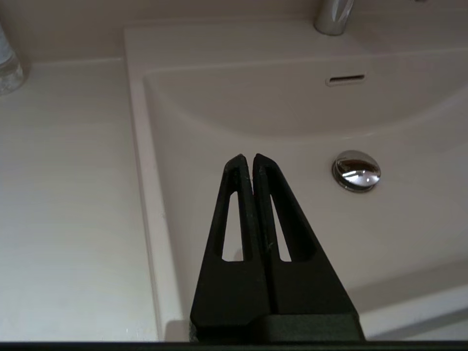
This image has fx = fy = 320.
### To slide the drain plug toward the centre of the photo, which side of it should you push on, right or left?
right

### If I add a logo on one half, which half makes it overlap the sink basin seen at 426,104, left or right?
right

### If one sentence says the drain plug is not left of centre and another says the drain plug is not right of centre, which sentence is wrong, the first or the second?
the second

